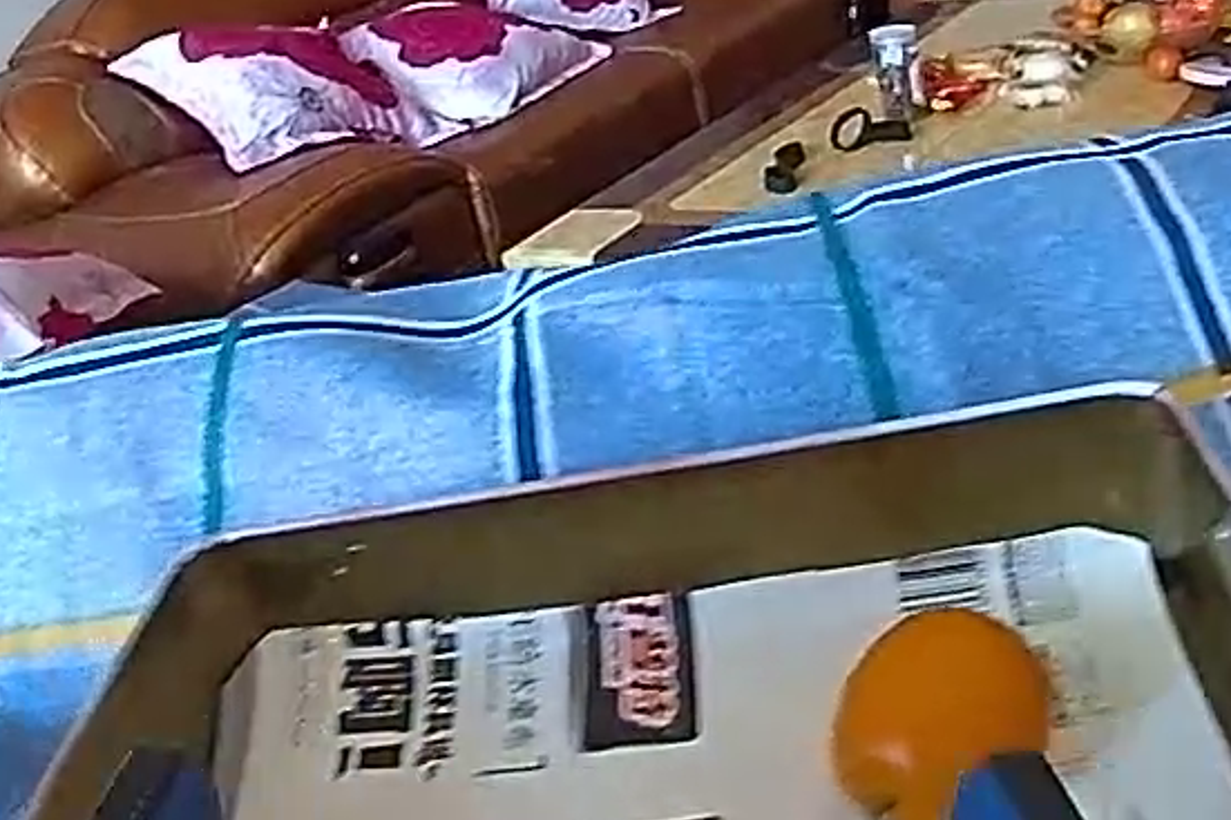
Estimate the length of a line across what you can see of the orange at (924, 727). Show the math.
True size ≈ 3.8 cm
Edges: (853, 799), (1017, 635)
Apparent size = √((1017 − 853)² + (799 − 635)²) = 232 px
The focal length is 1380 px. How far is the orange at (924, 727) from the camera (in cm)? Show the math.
Depth = focal length × true size / apparent size = 1380 × 3.8 / 232 = 22.6 cm
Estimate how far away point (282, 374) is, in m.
0.34
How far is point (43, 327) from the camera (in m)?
1.42
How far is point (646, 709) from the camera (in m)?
0.27
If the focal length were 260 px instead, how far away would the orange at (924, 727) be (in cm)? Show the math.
Depth = focal length × true size / apparent size = 260 × 3.8 / 232 = 4.3 cm
